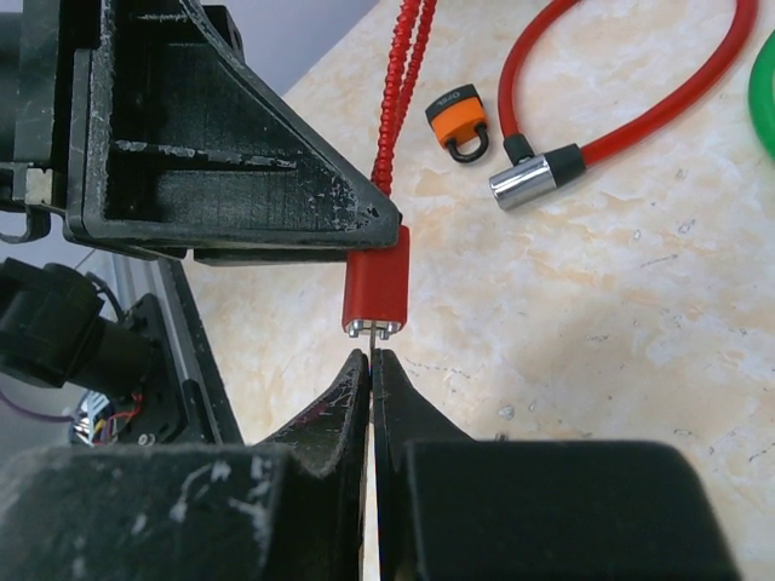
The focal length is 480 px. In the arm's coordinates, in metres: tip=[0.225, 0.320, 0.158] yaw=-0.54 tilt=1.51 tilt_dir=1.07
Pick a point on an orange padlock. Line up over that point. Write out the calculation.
Orange padlock: at (455, 115)
Where the gripper would land: (510, 472)
Gap right in the image ≈ 0.009 m, after correcting for the viewing angle (in raw pixels, the point is left of the landing spot)
Gap up in the image ≈ 0.270 m
Image right, in the arm's axes = (cos(yaw), sin(yaw)) = (cos(-0.54), sin(-0.54)) = (0.858, -0.514)
Image up, in the arm's axes = (-sin(yaw), cos(yaw)) = (0.514, 0.858)
Move = gap right × image right + gap up × image up = 0.009 × (0.858, -0.514) + 0.270 × (0.514, 0.858) = (0.147, 0.227) m
Goal = tip + move = (0.225, 0.320) + (0.147, 0.227) = (0.372, 0.547) m
Distance to move = √(0.147² + 0.227²) = 0.270 m
Lined up before the move (within 0.02 m)? 0.270 ≥ 0.02, so no
